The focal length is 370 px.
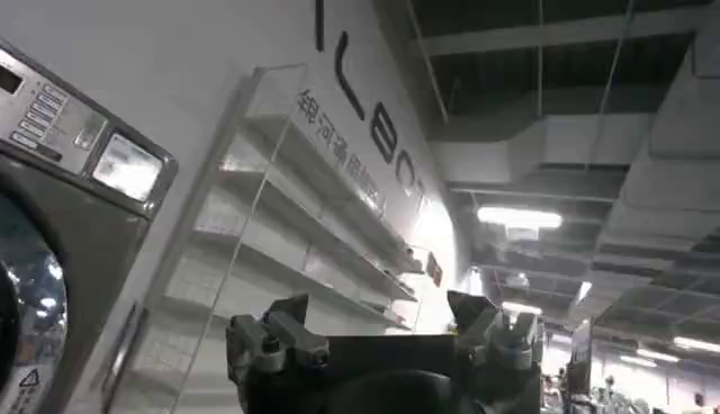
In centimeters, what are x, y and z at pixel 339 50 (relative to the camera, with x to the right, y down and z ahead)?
(-19.7, -127.4, 288.6)

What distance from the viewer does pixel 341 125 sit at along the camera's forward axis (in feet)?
9.80

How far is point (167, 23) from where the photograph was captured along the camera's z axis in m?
1.58

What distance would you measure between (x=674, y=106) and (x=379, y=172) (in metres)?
2.93

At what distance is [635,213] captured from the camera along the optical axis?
5.43m

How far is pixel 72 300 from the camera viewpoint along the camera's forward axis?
601mm

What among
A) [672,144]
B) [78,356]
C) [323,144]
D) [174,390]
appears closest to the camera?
[78,356]

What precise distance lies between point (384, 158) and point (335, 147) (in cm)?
96.9

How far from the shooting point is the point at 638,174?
4.67 meters

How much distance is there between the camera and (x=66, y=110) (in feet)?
1.81

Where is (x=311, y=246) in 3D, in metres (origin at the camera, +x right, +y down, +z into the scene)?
(-0.387, 0.235, 2.701)

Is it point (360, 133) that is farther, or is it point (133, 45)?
point (360, 133)

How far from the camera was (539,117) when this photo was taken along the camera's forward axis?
474.3 centimetres

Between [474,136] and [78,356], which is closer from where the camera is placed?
[78,356]

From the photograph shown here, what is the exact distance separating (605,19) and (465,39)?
128.1 cm

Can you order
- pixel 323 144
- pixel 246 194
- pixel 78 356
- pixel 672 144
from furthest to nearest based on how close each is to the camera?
pixel 672 144 → pixel 323 144 → pixel 246 194 → pixel 78 356

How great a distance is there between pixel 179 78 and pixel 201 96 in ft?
0.44

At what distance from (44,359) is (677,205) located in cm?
645.7

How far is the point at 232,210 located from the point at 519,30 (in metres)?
3.39

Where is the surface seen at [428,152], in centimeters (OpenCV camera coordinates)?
(88.1, -85.7, 517.2)

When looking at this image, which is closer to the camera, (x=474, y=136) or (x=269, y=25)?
(x=269, y=25)

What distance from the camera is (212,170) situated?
1.81 meters

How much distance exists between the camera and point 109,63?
1.39 metres
